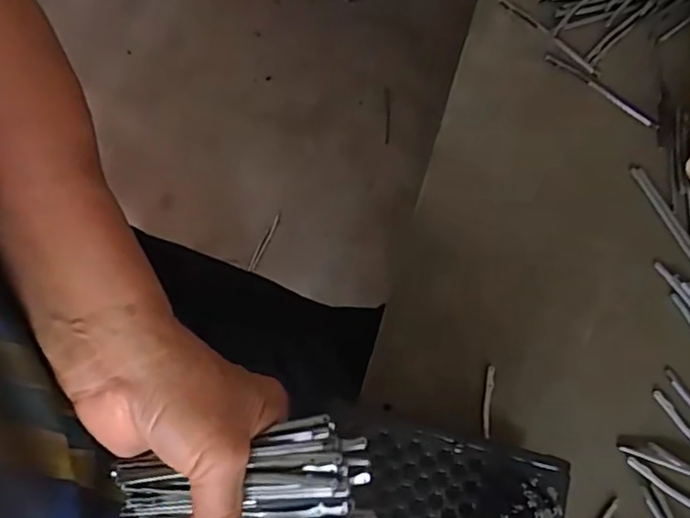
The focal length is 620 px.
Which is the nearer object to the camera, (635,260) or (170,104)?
(635,260)

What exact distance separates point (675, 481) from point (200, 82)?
0.91 metres

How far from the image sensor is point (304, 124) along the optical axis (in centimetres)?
104.8

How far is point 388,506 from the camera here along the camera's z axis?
335mm

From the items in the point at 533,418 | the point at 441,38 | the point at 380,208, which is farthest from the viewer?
the point at 441,38

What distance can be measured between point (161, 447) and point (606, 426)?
31.7 centimetres

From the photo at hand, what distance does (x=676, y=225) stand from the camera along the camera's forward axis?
470mm

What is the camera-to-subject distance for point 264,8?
1.08 m

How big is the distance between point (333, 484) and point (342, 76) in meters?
0.88

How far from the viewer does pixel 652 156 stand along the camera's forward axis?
1.602 feet

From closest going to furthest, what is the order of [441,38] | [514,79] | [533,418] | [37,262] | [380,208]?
[37,262]
[533,418]
[514,79]
[380,208]
[441,38]

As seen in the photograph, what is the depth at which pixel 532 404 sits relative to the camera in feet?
1.44

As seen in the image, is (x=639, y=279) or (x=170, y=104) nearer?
(x=639, y=279)

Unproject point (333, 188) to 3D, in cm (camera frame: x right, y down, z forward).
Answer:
(-1.9, -11.5, 100.9)

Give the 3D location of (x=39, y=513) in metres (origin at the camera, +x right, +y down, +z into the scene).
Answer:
(-0.131, 0.109, 0.265)

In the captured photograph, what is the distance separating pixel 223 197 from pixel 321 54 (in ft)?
1.00

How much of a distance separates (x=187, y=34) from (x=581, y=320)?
0.87m

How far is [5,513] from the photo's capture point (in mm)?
251

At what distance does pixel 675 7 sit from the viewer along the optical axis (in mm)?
523

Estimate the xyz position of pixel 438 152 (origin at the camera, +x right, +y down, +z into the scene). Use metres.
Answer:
(0.073, -0.083, 0.483)

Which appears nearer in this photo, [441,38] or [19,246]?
[19,246]

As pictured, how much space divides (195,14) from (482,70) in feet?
2.40

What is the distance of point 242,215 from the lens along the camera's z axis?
99.9 centimetres
